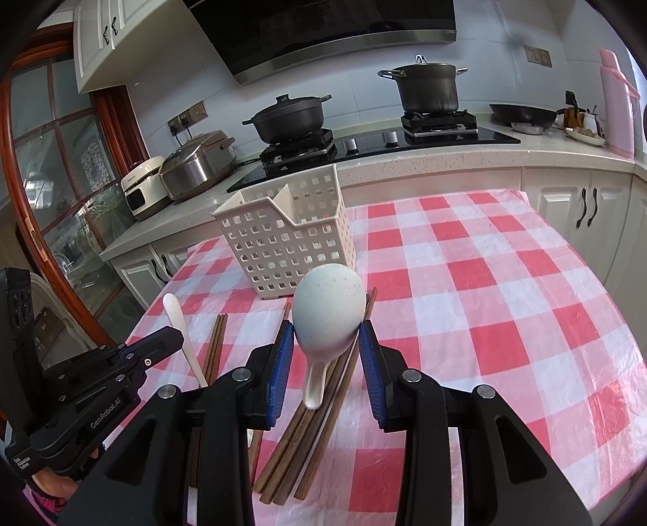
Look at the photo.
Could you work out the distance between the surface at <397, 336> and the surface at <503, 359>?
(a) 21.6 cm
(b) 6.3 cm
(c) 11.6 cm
c

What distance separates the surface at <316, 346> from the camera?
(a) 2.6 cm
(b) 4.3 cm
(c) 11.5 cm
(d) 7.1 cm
c

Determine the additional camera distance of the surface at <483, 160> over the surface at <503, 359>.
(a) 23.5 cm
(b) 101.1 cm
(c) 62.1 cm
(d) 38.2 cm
a

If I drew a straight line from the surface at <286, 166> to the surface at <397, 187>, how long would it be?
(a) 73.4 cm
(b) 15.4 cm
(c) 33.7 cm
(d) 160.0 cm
c

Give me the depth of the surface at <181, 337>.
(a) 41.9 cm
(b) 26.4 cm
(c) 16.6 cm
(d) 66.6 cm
c

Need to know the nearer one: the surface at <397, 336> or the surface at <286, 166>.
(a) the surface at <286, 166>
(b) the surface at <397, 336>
b

